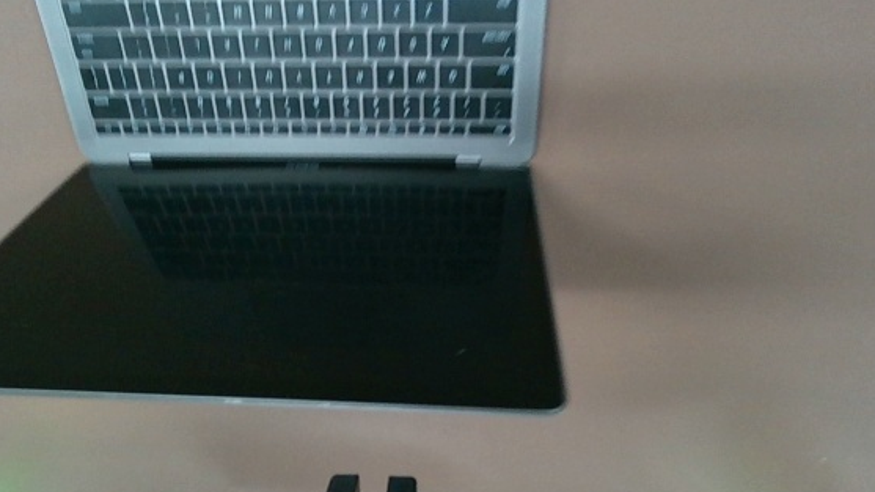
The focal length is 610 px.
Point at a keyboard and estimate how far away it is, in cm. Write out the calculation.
Pixel: (399, 44)
Endpoints: (74, 52), (515, 44)
Span in pixels = sqrt((515 - 74)**2 + (52 - 44)**2) = 441 px
Physical span ~ 27.1 cm
Distance = focal length * physical span / span in pixels = 610 * 27.1 / 441 = 37.5 cm
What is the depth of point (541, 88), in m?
0.373
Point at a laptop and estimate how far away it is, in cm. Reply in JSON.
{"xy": [294, 219], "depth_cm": 35.0}
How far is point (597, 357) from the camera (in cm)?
46.9
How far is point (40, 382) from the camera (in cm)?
25.2
